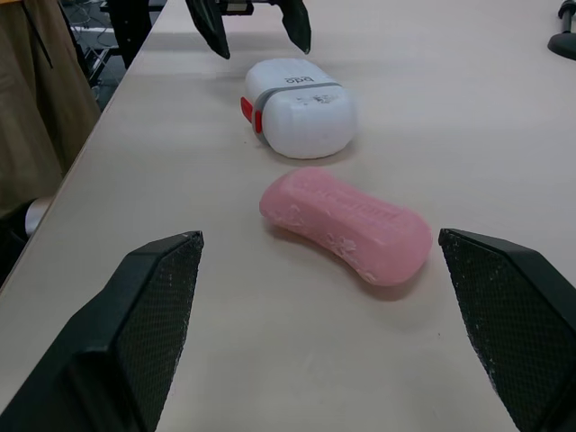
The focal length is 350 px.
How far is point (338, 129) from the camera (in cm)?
24.0
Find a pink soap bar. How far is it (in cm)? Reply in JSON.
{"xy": [381, 238], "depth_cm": 16.0}
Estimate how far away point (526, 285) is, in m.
0.066
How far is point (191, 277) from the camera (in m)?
0.093
